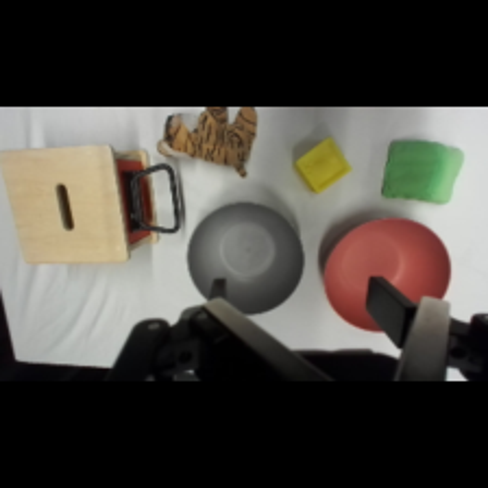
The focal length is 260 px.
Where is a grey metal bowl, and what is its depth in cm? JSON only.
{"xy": [258, 255], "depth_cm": 44.5}
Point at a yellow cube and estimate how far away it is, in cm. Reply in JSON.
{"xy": [323, 164], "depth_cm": 35.9}
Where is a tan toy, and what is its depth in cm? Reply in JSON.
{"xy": [210, 138], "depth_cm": 34.3}
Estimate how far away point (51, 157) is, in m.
0.33
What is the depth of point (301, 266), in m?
0.39
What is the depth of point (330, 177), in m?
0.36
